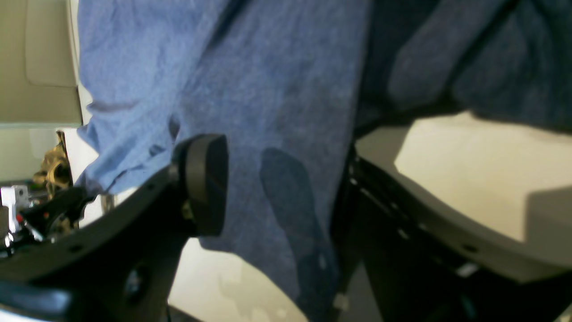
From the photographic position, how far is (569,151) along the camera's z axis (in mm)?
70
